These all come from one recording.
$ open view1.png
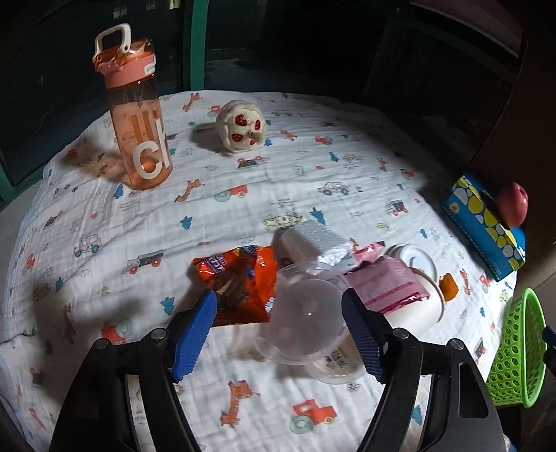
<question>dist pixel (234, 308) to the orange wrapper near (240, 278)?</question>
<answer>2.8 centimeters</answer>
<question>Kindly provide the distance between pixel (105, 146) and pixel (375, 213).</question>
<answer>54.3 centimeters</answer>
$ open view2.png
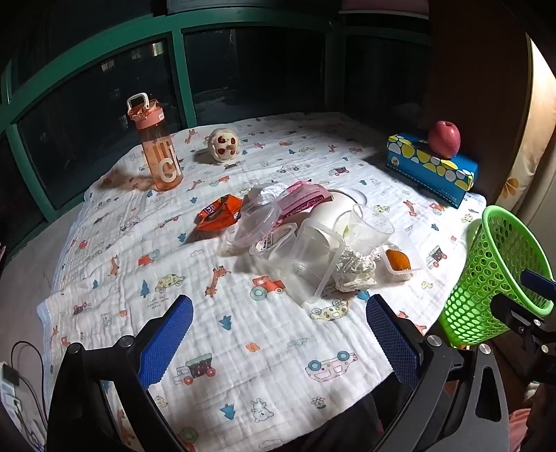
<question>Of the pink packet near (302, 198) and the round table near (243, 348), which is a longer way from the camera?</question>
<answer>the pink packet</answer>
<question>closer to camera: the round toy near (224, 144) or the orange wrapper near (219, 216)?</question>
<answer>the orange wrapper</answer>
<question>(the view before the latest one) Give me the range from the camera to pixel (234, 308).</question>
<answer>16.1 centimeters</answer>
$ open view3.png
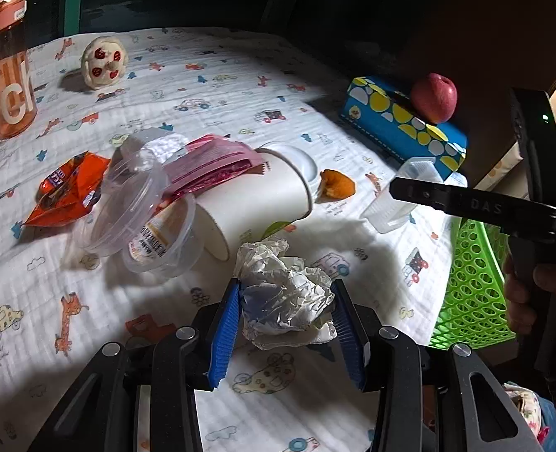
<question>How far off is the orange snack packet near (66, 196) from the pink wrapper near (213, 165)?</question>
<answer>12.3 centimeters</answer>
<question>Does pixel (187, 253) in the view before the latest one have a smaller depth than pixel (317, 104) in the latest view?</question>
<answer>yes</answer>
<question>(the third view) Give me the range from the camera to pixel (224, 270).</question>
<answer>20.2 centimeters</answer>
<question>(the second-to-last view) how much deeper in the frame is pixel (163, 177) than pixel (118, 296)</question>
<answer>16.0 centimeters</answer>
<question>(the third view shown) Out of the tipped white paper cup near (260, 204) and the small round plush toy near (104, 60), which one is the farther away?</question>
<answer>the small round plush toy</answer>
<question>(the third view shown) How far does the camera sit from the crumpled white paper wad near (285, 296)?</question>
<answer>11.3 centimeters</answer>
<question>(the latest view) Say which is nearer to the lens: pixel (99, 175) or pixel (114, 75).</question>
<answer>pixel (99, 175)</answer>
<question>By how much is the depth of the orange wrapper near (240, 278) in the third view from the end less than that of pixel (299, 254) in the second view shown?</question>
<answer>9.1 centimeters</answer>
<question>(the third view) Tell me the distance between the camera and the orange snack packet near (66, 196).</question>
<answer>14.7 centimeters</answer>
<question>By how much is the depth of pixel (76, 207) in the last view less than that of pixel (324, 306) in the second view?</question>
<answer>9.7 centimeters</answer>
